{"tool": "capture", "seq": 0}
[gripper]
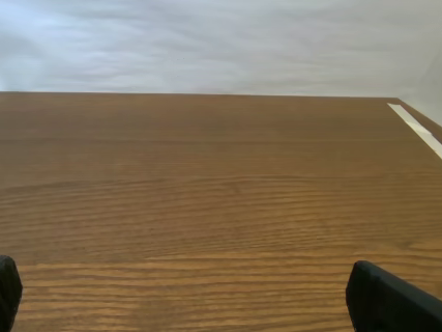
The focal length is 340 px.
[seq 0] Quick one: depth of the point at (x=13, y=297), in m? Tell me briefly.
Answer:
That's 0.088 meters.
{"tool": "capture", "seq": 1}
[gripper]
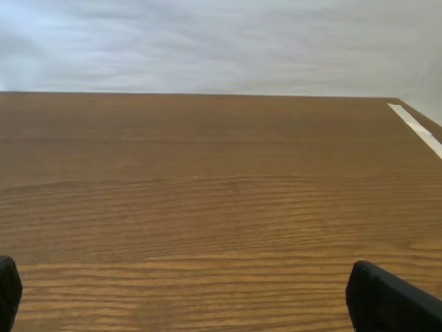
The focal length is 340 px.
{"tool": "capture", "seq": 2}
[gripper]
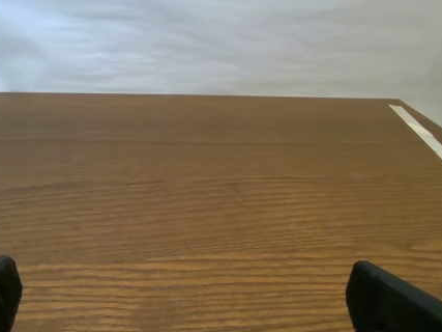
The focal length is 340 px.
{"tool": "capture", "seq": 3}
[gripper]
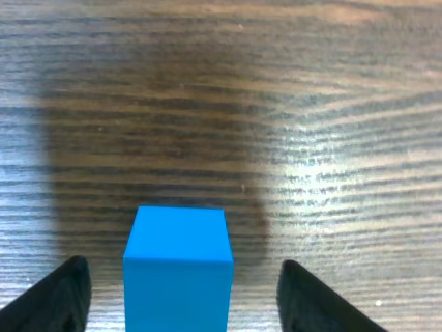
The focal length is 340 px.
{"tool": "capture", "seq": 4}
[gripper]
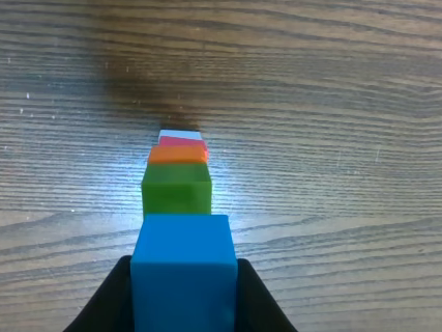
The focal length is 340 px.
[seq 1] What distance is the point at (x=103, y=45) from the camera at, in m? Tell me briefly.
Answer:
0.543 meters, roughly.
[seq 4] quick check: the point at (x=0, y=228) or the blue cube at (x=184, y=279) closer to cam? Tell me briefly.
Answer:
The blue cube at (x=184, y=279) is nearer.
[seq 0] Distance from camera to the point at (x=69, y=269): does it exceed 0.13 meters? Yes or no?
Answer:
yes
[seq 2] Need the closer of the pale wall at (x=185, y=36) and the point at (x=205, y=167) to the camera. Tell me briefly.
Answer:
Closer: the point at (x=205, y=167)
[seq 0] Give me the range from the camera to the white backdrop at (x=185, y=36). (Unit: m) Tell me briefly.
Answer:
0.564 meters.
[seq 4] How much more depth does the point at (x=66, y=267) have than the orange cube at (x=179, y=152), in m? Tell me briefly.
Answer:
0.084 meters behind.
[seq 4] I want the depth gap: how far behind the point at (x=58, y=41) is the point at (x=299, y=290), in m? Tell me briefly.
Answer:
The point at (x=299, y=290) is 0.068 meters farther back.
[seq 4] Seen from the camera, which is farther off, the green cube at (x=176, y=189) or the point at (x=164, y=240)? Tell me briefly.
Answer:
The green cube at (x=176, y=189), by depth.
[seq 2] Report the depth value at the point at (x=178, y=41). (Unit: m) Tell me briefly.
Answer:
I'd say 0.566 meters.
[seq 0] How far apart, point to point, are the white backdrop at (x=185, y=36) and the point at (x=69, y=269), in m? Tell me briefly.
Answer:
~0.423 meters
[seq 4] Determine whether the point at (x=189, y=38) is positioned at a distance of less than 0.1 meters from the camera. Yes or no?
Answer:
no
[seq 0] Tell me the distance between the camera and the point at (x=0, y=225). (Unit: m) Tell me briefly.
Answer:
About 0.310 meters from the camera.
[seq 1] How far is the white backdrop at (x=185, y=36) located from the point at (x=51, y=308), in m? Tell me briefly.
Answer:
roughly 0.461 meters
